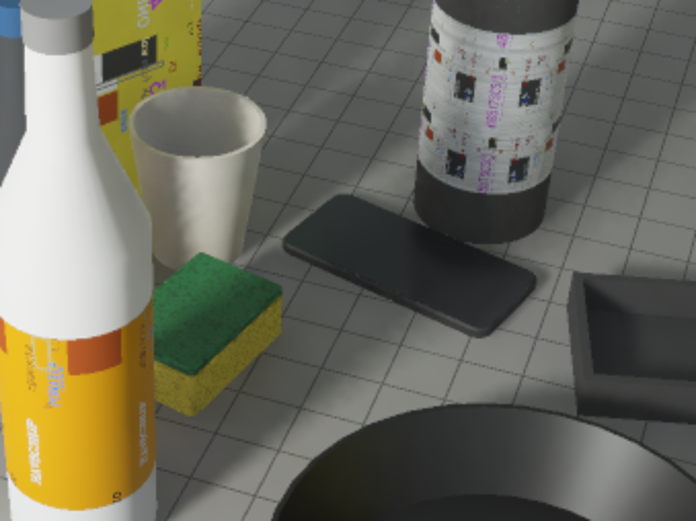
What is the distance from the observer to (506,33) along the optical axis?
38.23 inches

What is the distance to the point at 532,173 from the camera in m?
1.042

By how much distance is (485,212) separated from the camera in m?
1.049

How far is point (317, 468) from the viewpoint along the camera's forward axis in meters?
0.830

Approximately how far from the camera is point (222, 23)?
4.197 feet

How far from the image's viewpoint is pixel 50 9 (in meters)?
0.668

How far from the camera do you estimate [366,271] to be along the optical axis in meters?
1.020

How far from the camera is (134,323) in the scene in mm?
750
